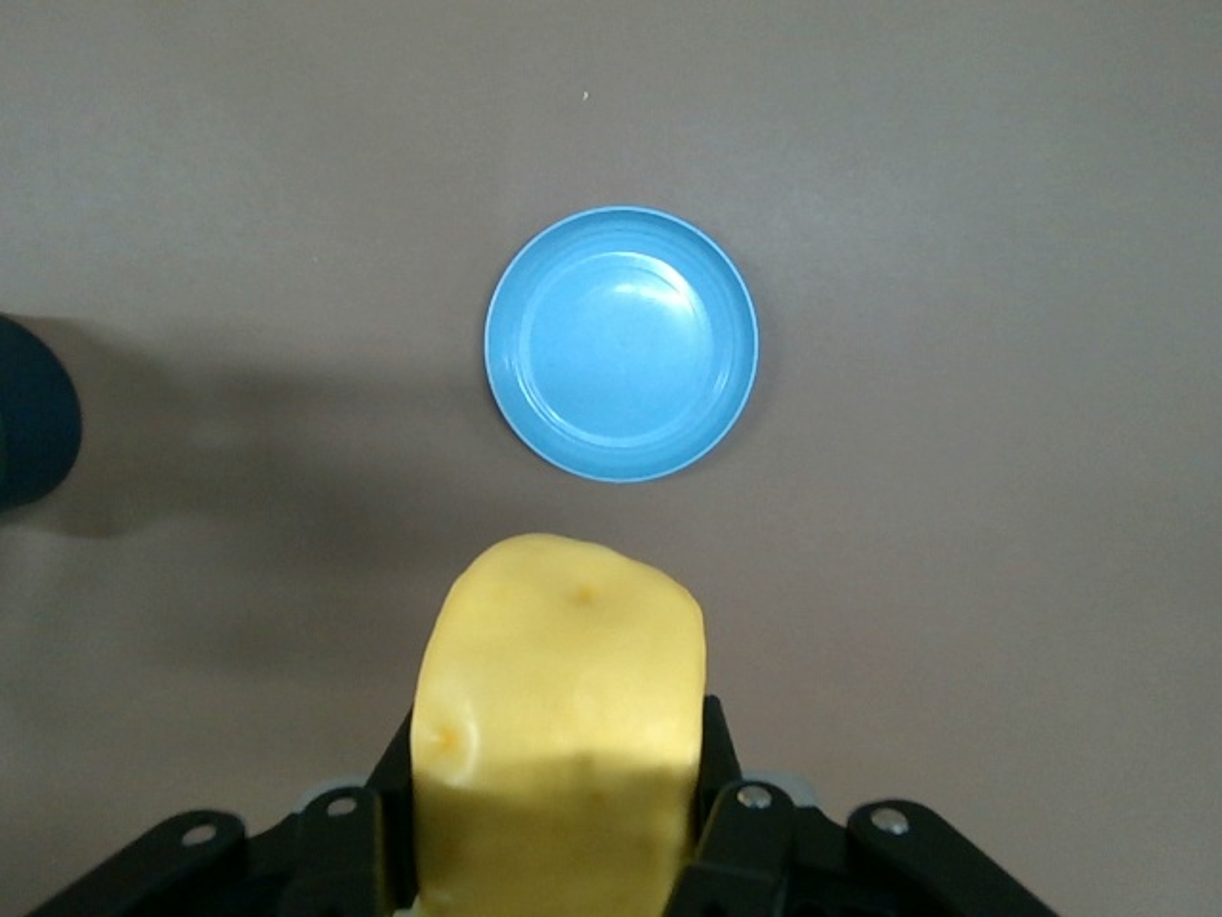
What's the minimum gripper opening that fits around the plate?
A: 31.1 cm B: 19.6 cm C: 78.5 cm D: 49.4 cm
B
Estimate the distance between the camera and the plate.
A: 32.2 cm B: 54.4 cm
B
